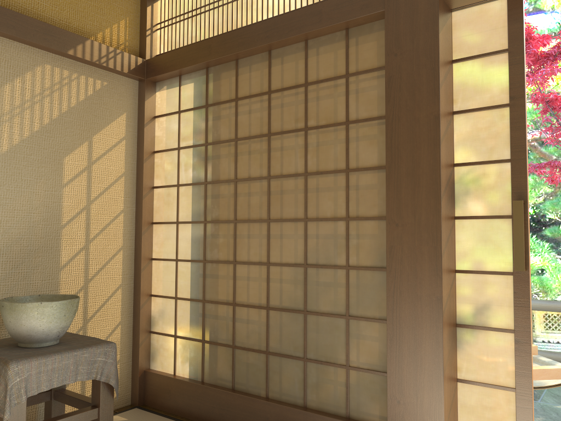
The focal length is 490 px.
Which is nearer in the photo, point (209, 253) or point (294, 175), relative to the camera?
point (294, 175)

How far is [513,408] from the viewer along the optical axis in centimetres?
210

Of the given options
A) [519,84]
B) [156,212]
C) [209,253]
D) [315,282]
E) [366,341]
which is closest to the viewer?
[519,84]

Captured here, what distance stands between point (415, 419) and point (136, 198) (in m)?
2.25

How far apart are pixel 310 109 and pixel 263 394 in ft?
5.33

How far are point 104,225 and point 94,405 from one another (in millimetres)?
1180

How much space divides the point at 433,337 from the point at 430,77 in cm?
115

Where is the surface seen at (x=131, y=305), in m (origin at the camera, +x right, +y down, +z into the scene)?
(-1.02, 0.65, 3.32)

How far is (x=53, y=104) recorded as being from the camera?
291cm

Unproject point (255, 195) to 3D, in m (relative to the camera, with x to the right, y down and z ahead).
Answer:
(-0.15, -0.09, 2.87)

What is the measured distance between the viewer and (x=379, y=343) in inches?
93.0

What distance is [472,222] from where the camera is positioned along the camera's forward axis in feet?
7.36

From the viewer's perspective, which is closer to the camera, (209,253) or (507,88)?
(507,88)

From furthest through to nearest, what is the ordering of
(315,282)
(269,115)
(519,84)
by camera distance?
(269,115)
(315,282)
(519,84)

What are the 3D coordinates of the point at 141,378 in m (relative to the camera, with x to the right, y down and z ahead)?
(-0.94, 1.13, 3.28)

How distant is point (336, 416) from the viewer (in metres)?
2.46

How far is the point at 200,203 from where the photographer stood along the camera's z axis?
3.14m

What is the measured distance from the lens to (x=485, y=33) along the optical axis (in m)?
2.25

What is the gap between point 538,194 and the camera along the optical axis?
7440 mm

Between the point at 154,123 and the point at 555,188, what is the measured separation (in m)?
6.41

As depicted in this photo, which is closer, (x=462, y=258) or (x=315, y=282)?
(x=462, y=258)

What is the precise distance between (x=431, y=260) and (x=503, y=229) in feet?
1.16

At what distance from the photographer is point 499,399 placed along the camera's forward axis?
2.14 metres
